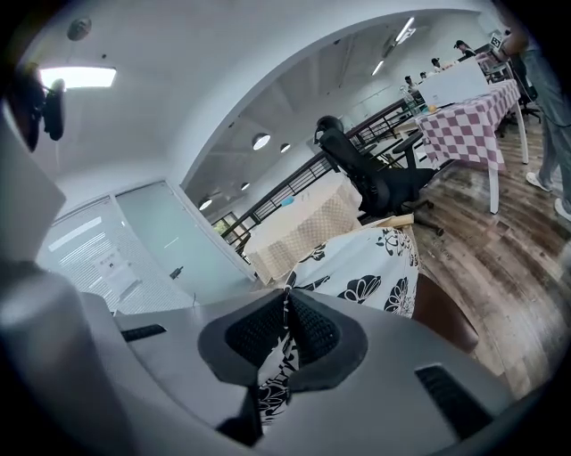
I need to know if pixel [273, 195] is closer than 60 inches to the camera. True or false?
false

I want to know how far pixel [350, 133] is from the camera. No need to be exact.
approximately 52 inches

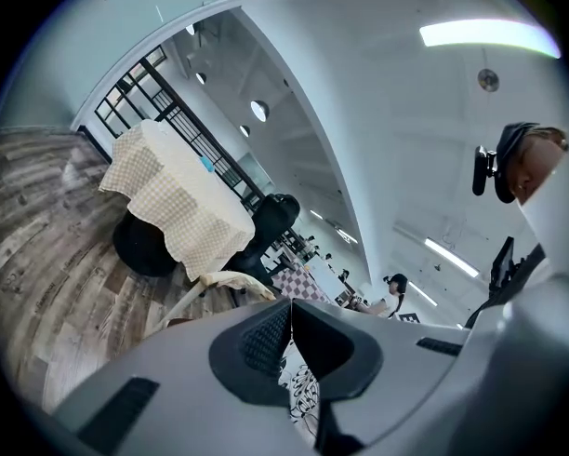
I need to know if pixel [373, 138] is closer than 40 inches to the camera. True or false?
false

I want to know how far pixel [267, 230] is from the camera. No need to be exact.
approximately 45 inches

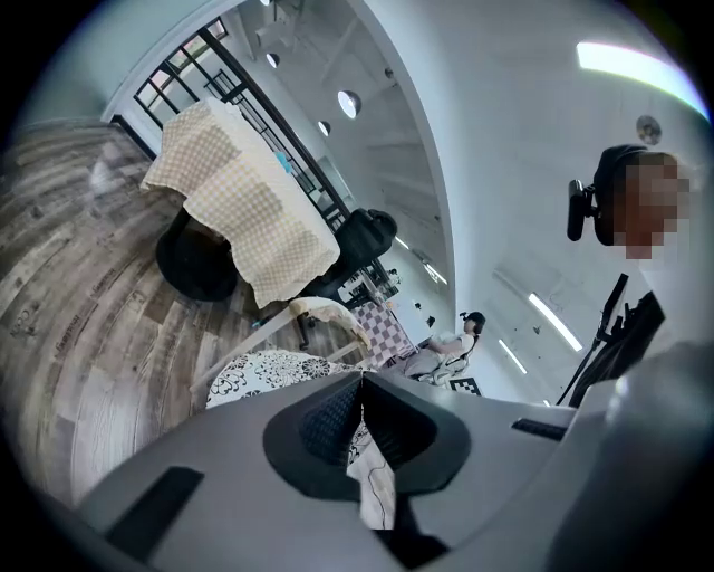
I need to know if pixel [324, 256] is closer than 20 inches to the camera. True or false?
false

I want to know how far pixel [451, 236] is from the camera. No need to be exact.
approximately 95 inches

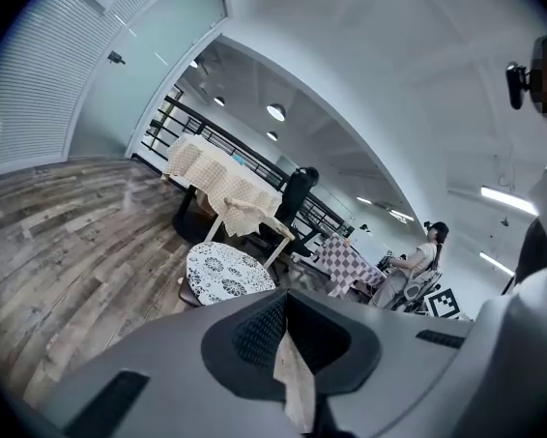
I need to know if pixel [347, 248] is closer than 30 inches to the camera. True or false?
false

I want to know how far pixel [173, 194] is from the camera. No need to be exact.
approximately 64 inches

